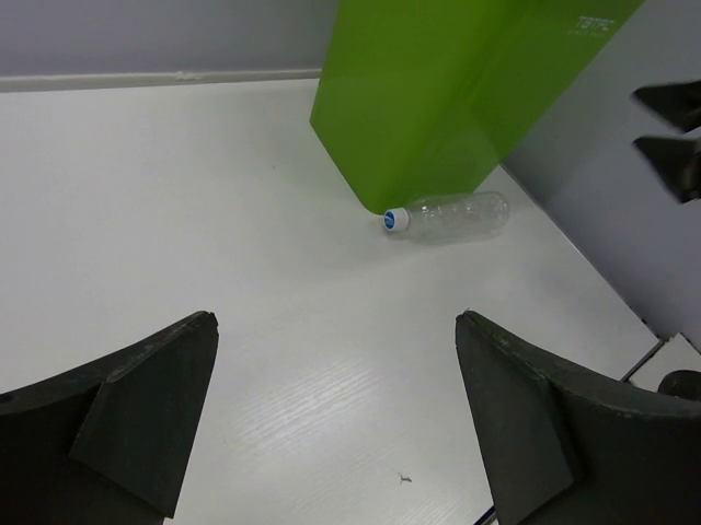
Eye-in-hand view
Quick sanity check: is the white cap at pixel (398, 216) closer than 0.73 m to the end effector tips? Answer yes or no.
Answer:
yes
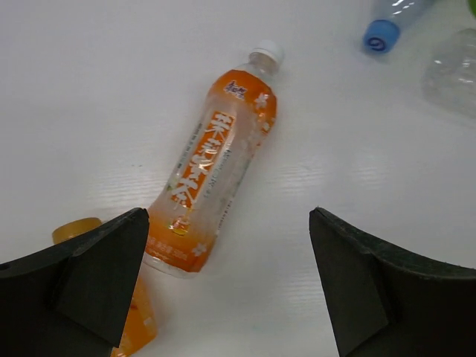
Quick sanity check: is the gold cap at pixel (75, 228) closer than 0.3 m to the end effector tips? Answer yes or no.
Answer:
yes
